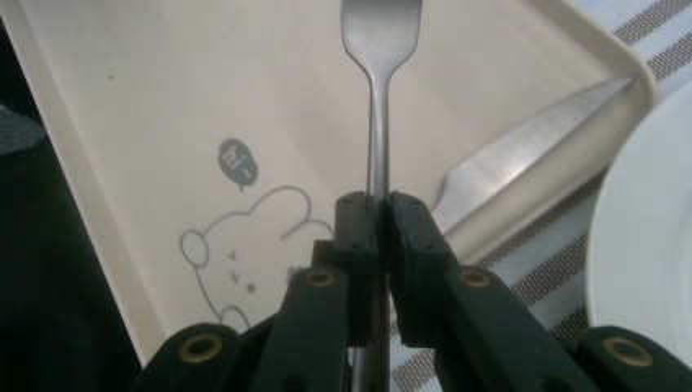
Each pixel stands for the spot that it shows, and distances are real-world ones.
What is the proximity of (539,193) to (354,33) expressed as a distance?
11.7 cm

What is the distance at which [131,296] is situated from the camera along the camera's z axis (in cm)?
17.9

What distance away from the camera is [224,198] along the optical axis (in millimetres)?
191

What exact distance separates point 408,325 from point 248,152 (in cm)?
14.7

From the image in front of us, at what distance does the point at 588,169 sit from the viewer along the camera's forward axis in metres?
0.162

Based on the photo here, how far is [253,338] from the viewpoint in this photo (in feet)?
0.205

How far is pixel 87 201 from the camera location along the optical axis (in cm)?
19.6

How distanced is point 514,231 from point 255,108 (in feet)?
0.492

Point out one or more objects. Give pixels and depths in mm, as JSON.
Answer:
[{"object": "fork", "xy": [379, 106], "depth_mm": 97}]

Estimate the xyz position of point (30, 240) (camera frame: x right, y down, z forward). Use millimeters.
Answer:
(-189, 27, 212)

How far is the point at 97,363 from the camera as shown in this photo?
0.186 metres

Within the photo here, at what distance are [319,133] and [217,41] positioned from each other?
0.094 meters

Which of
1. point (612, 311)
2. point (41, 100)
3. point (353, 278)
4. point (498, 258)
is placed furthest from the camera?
point (41, 100)

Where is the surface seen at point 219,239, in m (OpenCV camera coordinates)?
(-0.066, 0.023, 0.185)

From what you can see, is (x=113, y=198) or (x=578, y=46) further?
(x=113, y=198)

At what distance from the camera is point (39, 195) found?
0.222m

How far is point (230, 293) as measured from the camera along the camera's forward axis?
17.6 centimetres

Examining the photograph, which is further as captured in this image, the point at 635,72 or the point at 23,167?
the point at 23,167
